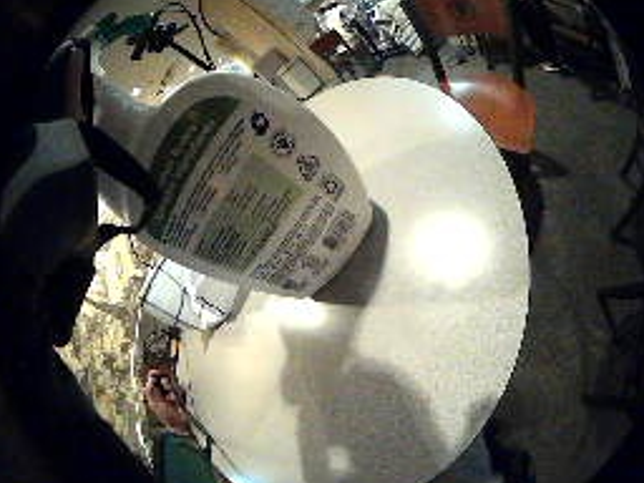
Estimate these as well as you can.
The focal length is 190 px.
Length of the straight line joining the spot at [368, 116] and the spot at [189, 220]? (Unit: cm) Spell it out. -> twenty-one centimetres
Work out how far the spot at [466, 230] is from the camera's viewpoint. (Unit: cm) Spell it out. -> nine centimetres
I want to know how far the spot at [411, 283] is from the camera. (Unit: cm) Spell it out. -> eleven centimetres
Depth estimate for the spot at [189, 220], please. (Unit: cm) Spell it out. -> eight centimetres
